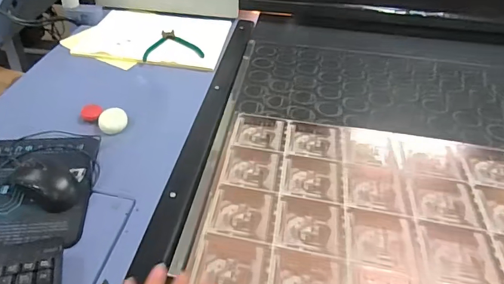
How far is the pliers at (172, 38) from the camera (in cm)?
90.6
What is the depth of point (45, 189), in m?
0.54
